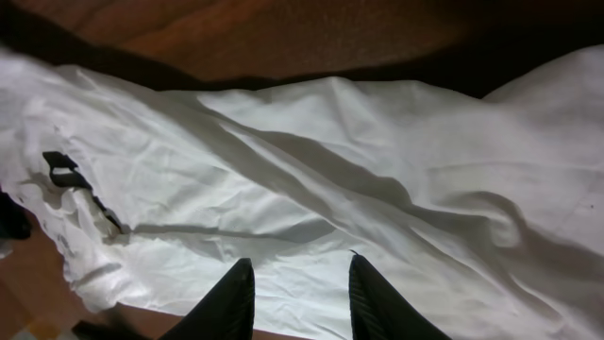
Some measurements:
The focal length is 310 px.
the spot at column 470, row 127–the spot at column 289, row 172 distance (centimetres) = 11
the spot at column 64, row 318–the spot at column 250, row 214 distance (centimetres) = 76
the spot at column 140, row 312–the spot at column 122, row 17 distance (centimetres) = 44
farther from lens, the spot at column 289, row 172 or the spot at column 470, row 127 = spot at column 289, row 172
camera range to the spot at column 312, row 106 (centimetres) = 18
